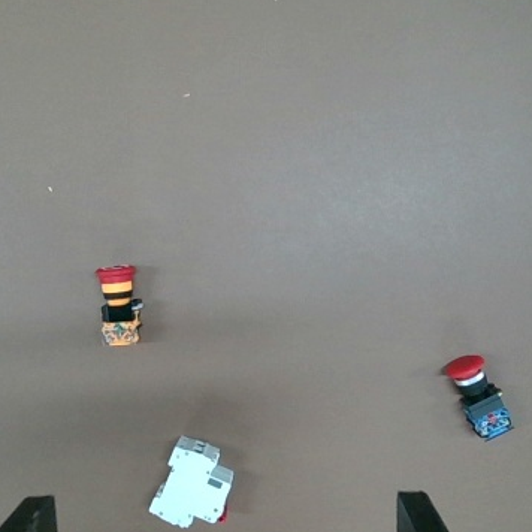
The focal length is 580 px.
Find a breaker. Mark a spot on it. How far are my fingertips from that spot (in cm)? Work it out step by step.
Where the fingertips would meet: at (226, 504), depth ~ 16.4 cm
Breaker: at (190, 483), depth ~ 56.7 cm
Forward = object depth - fingertip depth = 56.7 - 16.4 = 40.3 cm
Right of the fingertips ~ -6.2 cm
Down from the fingertips ~ 12.7 cm
Distance = sqrt(forward**2 + right**2 + down**2) = sqrt(40.3**2 + (-6.2)**2 + 12.7**2) = 42.7 cm
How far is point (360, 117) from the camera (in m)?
0.567
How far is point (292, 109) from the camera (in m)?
0.569
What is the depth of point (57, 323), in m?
0.595
